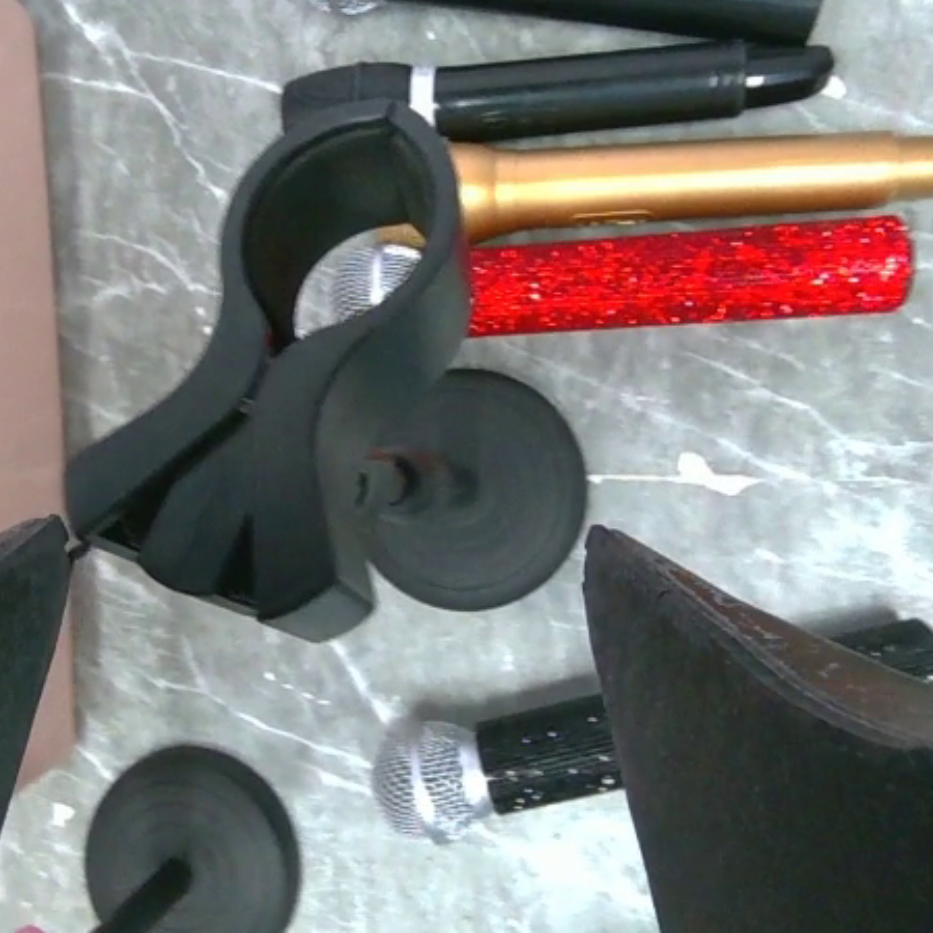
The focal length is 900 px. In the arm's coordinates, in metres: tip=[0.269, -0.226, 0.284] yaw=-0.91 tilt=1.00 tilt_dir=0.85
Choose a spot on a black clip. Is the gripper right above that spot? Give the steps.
Black clip: at (218, 488)
Spot straight below the gripper: (323, 545)
Gap right in the image ≈ -0.018 m
Gap up in the image ≈ 0.009 m
Image right, in the arm's axes = (cos(yaw), sin(yaw)) = (cos(-0.91), sin(-0.91)) = (0.614, -0.790)
Image up, in the arm's axes = (-sin(yaw), cos(yaw)) = (0.790, 0.614)
Move = gap right · image right + gap up · image up = -0.018 · (0.614, -0.790) + 0.009 · (0.790, 0.614) = (-0.004, 0.020) m
Target = tip + move = (0.269, -0.226) + (-0.004, 0.020) = (0.265, -0.206) m
Distance to move = √((-0.004)² + 0.020²) = 0.02040 m
Lined up (within 0.02 m)? 0.02040 ≥ 0.02, so no
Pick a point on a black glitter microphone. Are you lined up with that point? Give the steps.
Black glitter microphone: at (513, 766)
Spot straight below the gripper: (323, 545)
Gap right in the image ≈ 0.005 m
Gap up in the image ≈ -0.098 m
Image right, in the arm's axes = (cos(yaw), sin(yaw)) = (cos(-0.91), sin(-0.91)) = (0.614, -0.790)
Image up, in the arm's axes = (-sin(yaw), cos(yaw)) = (0.790, 0.614)
Move = gap right · image right + gap up · image up = 0.005 · (0.614, -0.790) + (-0.098) · (0.790, 0.614) = (-0.074, -0.064) m
Target = tip + move = (0.269, -0.226) + (-0.074, -0.064) = (0.195, -0.290) m
Distance to move = √((-0.074)² + (-0.064)²) = 0.098 m
Lined up (within 0.02 m)? 0.098 ≥ 0.02, so no
